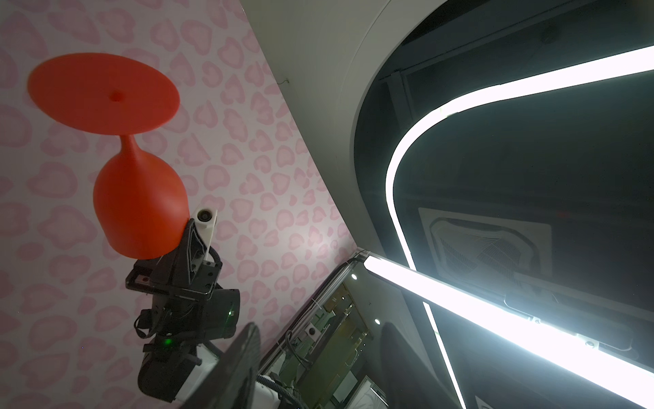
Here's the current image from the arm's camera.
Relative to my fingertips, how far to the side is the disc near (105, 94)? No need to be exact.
Just about 13 cm to the left.

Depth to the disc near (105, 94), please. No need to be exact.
Maybe 15 cm.

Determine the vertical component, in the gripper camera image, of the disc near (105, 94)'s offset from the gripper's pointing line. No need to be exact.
Nudge it 8 cm up.

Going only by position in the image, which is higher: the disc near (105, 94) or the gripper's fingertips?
In the image, the disc near (105, 94) appears higher than the gripper's fingertips.

